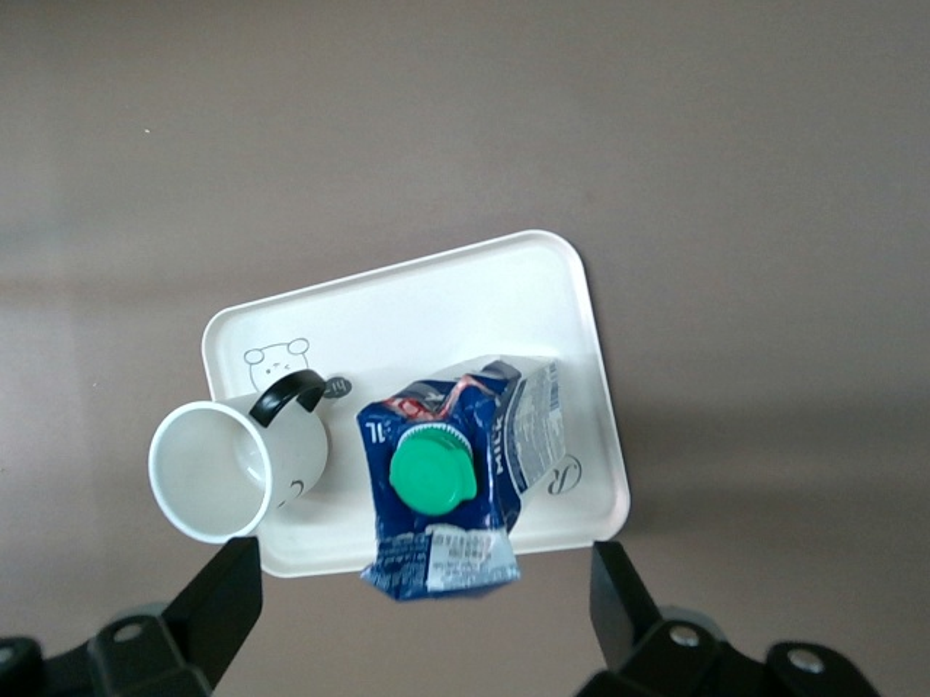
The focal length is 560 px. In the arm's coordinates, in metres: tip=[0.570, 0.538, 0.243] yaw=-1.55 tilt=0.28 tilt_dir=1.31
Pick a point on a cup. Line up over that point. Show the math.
Cup: pixel (225, 472)
Spot straight below the gripper: (472, 506)
Offset right in the image ≈ -0.237 m
Offset up in the image ≈ -0.040 m, ignoring height (the point only appears above the landing spot because of the viewpoint)
Image right, in the arm's axes = (cos(yaw), sin(yaw)) = (cos(-1.55), sin(-1.55)) = (0.021, -1.000)
Image up, in the arm's axes = (-sin(yaw), cos(yaw)) = (1.000, 0.021)
Move = offset right * image right + offset up * image up = -0.237 * (0.021, -1.000) + (-0.040) * (1.000, 0.021) = (-0.045, 0.236) m
New position = tip + move = (0.570, 0.538) + (-0.045, 0.236) = (0.525, 0.774) m
Distance to move = sqrt((-0.045)^2 + 0.236^2) = 0.240 m
Lined up to begin with (within 0.02 m)? 0.240 >= 0.02, so no
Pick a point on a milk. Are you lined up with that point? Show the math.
Milk: pixel (442, 481)
Spot straight below the gripper: (472, 506)
Offset right in the image ≈ -0.011 m
Offset up in the image ≈ 0.010 m
Image right, in the arm's axes = (cos(yaw), sin(yaw)) = (cos(-1.55), sin(-1.55)) = (0.021, -1.000)
Image up, in the arm's axes = (-sin(yaw), cos(yaw)) = (1.000, 0.021)
Move = offset right * image right + offset up * image up = -0.011 * (0.021, -1.000) + 0.010 * (1.000, 0.021) = (0.010, 0.011) m
New position = tip + move = (0.570, 0.538) + (0.010, 0.011) = (0.580, 0.549) m
Distance to move = sqrt(0.010^2 + 0.011^2) = 0.015 m
Lined up (within 0.02 m)? 0.015 < 0.02, so yes
